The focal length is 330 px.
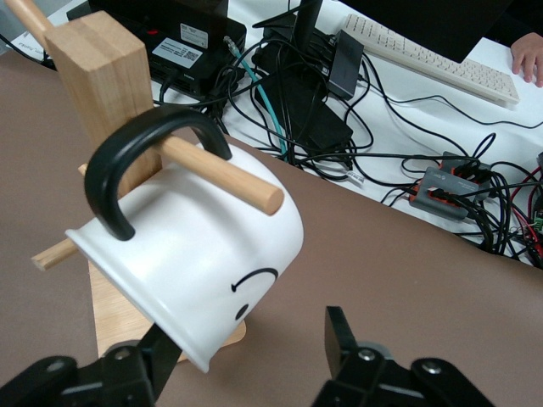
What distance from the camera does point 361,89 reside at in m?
0.687

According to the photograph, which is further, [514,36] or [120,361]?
[514,36]

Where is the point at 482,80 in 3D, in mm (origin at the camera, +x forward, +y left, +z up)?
(760, -485, 296)

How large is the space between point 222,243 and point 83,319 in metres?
0.320

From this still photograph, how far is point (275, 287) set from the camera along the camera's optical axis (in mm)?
435

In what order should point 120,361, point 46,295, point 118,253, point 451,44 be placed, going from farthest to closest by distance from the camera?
point 451,44 → point 46,295 → point 118,253 → point 120,361

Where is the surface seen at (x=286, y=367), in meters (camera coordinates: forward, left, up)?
(0.389, -0.014, -0.191)

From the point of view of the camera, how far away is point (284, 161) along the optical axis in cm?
55.4

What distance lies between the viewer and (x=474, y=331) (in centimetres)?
45.9

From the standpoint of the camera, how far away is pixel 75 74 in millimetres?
116

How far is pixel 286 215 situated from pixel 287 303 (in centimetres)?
28.9

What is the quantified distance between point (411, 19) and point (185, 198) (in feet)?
1.869

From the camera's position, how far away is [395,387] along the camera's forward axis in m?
0.102

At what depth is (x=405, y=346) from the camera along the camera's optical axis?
43.0 cm

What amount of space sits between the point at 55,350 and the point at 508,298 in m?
0.609

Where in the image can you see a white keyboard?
(433, 54)

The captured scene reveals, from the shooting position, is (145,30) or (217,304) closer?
(217,304)

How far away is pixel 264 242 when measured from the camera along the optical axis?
155 mm
